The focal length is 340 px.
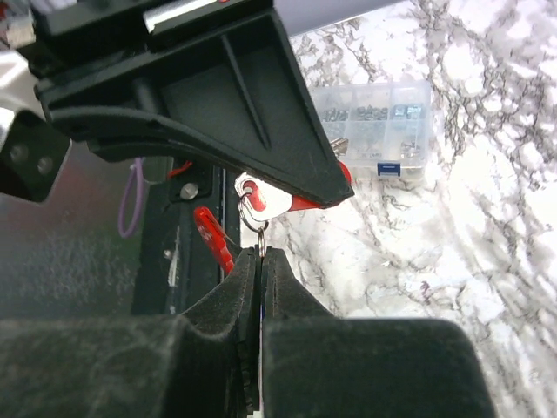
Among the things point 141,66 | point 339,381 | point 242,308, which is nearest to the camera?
point 339,381

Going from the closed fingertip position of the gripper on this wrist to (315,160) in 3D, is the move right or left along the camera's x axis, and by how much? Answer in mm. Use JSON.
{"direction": "right", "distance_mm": 20}

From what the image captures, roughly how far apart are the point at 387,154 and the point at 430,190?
2.70 inches

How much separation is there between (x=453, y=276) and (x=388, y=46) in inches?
15.70

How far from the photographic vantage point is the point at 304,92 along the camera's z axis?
137mm

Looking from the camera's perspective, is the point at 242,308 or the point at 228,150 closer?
the point at 242,308

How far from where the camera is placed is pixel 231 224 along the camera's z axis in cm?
47.7

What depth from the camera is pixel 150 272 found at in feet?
1.550

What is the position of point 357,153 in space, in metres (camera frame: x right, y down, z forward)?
(0.093, -0.071, 0.419)

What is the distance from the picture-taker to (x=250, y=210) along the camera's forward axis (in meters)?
0.146

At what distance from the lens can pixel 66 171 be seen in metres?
0.649

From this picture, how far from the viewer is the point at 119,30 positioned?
128mm

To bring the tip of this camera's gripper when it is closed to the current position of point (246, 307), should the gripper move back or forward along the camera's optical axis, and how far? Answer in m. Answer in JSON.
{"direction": "back", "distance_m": 0.067}

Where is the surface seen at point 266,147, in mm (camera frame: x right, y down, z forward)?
(-6, -26, 139)

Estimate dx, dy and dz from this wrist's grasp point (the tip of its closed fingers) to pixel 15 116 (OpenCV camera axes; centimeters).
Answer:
(-11.4, -6.2, 0.2)

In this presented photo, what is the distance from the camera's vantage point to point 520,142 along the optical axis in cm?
40.8

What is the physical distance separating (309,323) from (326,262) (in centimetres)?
37.9

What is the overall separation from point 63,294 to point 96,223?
119mm

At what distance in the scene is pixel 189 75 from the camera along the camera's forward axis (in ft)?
0.471

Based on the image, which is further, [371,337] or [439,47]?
[439,47]

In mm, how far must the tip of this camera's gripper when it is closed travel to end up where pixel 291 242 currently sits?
285

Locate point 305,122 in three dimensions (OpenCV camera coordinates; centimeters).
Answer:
(1.0, -3.7, 14.1)

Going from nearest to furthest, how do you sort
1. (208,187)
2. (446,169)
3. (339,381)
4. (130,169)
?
(339,381) < (446,169) < (208,187) < (130,169)

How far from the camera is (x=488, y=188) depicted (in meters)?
0.391

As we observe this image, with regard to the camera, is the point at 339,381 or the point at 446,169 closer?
the point at 339,381

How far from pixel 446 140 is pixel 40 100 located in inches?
17.32

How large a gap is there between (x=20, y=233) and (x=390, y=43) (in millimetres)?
721
